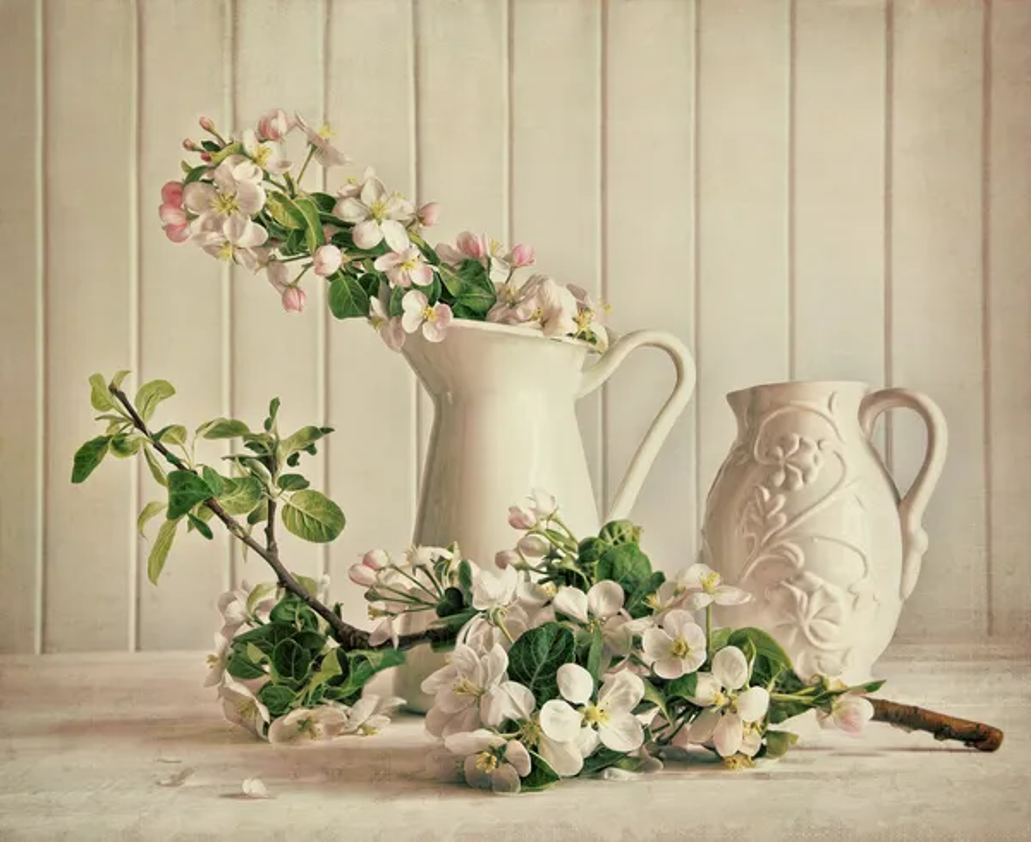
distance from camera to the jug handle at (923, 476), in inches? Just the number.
36.8

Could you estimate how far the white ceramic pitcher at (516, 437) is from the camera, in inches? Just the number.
36.2

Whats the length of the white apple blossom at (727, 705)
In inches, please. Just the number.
1.8

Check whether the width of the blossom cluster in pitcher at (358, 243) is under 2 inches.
no

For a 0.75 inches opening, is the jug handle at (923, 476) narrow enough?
no

